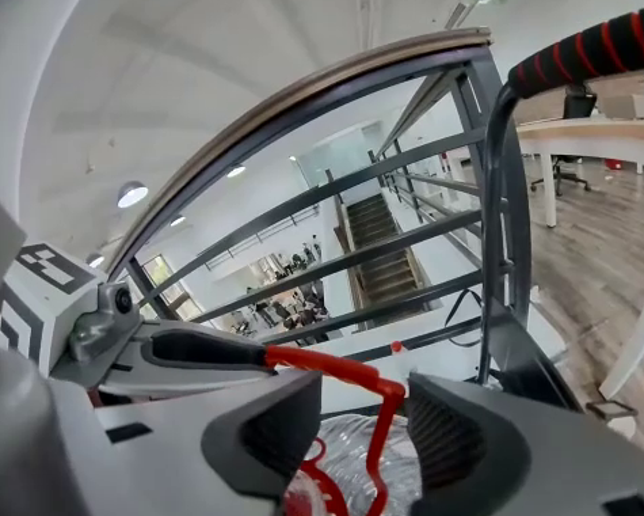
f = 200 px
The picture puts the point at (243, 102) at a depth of 4.31m.
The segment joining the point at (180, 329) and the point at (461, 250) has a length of 1.14m.
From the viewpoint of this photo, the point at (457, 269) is 1.13m away.
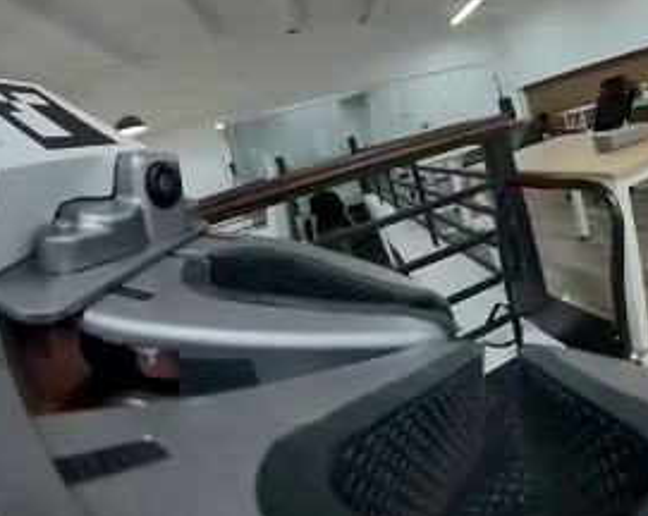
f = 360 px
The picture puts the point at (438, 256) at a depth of 1.22m.
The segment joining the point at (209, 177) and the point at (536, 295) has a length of 6.92m.
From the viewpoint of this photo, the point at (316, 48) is 6.02m away.
